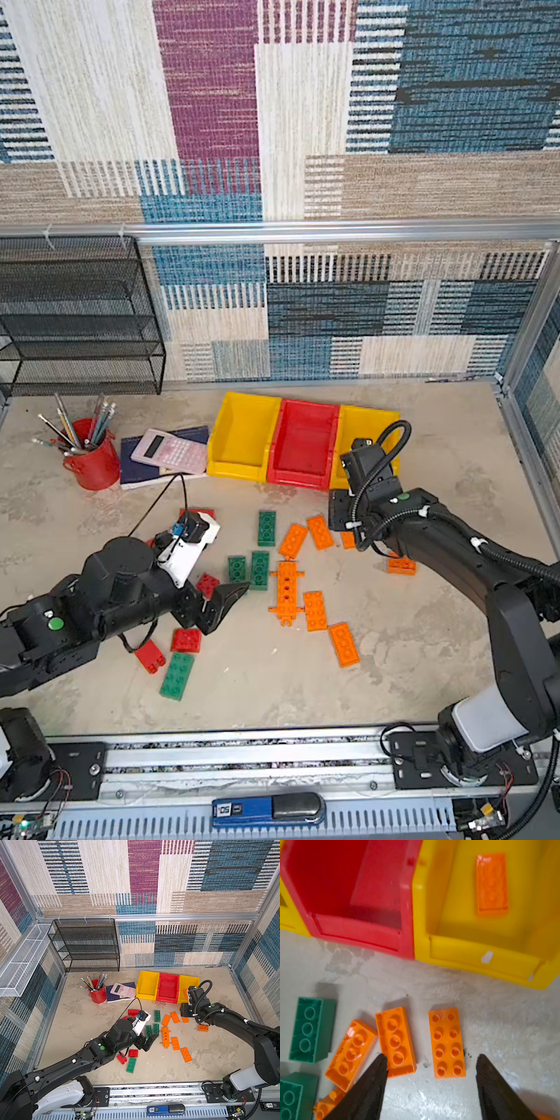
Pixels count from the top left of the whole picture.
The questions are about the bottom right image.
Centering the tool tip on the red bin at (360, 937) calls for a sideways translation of 7.1 cm left.
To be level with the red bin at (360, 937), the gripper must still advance 10.0 cm.
